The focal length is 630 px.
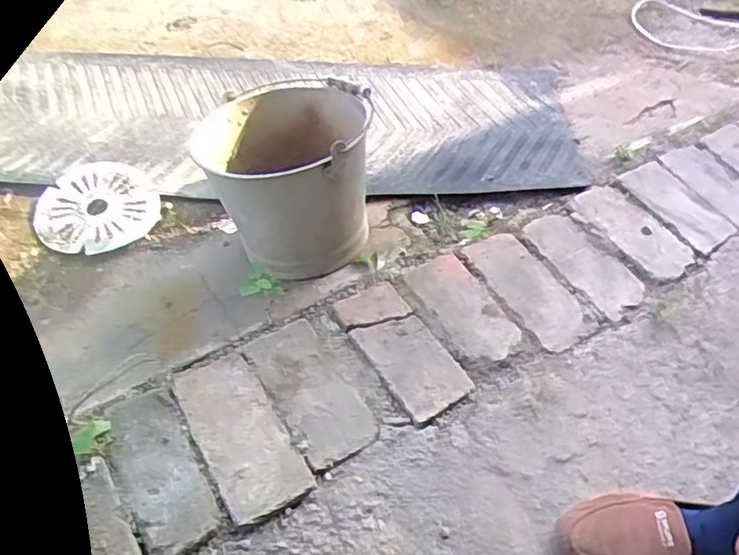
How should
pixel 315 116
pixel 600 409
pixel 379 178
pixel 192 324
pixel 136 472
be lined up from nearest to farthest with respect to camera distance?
1. pixel 136 472
2. pixel 600 409
3. pixel 192 324
4. pixel 315 116
5. pixel 379 178

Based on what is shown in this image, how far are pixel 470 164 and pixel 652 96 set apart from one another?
505 mm

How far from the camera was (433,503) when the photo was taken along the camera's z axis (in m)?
0.806

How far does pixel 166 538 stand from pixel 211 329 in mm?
346

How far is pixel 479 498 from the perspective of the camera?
81.1cm

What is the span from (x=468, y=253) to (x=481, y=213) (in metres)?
0.168

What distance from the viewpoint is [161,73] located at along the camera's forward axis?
1596 millimetres

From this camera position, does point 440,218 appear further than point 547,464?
Yes

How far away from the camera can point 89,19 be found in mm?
1779

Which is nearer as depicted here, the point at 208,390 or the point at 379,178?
the point at 208,390

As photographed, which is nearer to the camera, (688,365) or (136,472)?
(136,472)

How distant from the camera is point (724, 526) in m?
0.722

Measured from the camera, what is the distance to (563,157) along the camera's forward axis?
128.9 cm

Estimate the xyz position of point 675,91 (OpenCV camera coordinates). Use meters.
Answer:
(0.712, -0.432, 1.454)

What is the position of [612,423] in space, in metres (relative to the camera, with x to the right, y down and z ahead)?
(0.341, 0.205, 0.878)

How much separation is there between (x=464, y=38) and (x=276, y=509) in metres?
1.365

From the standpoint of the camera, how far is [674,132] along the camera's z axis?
131.6 cm

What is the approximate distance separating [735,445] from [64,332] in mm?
1042

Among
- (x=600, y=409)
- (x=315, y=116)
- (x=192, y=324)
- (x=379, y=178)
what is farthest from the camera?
(x=379, y=178)

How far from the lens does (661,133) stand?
4.328ft

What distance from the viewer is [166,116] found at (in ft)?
4.833

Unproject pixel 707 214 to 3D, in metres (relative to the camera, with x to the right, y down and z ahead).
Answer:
(0.605, -0.113, 1.121)

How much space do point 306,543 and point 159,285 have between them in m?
0.554
